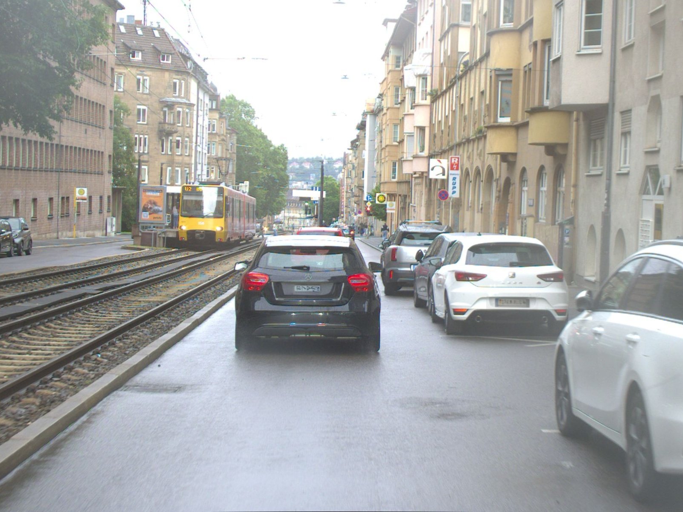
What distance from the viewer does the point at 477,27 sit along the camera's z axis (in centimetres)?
7637

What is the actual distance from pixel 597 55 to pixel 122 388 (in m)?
22.2

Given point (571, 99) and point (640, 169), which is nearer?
point (640, 169)

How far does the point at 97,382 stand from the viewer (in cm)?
1406

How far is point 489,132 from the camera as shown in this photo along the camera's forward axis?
6092cm

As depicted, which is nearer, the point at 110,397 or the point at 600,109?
the point at 110,397

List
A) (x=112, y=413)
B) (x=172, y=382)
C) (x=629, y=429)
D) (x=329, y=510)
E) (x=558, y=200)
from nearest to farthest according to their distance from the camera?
(x=329, y=510)
(x=629, y=429)
(x=112, y=413)
(x=172, y=382)
(x=558, y=200)

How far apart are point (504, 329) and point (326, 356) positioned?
5.62 meters

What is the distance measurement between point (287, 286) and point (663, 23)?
1517 centimetres

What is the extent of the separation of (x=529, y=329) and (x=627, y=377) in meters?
13.6

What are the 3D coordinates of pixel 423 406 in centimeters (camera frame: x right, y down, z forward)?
(72, 132, 1292)

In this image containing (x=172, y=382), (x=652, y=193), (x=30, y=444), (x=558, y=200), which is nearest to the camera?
(x=30, y=444)

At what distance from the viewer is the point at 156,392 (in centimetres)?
1350

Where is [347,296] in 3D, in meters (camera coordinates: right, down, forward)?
(0.06, 0.47, 17.00)

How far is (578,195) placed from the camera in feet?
133

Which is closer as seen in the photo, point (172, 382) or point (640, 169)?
point (172, 382)

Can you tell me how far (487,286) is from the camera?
67.4 feet

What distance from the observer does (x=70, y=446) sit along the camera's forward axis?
10277 mm

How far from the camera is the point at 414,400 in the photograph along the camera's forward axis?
519 inches

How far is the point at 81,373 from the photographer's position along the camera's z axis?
597 inches

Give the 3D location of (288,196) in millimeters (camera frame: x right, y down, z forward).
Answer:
(-617, -690, 16948)

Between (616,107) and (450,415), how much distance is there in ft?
75.2

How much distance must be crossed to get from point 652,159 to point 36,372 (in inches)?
699
